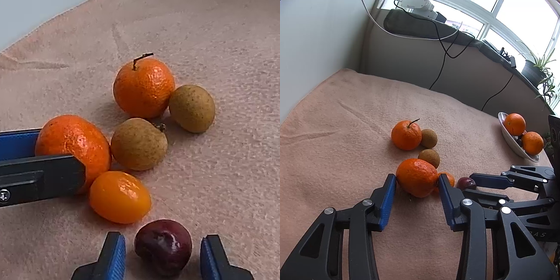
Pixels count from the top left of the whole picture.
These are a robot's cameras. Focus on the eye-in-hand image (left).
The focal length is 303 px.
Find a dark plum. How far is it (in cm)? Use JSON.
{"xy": [163, 246], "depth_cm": 11.4}
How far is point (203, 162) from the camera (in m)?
0.155
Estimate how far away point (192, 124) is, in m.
0.161
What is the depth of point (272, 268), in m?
0.116
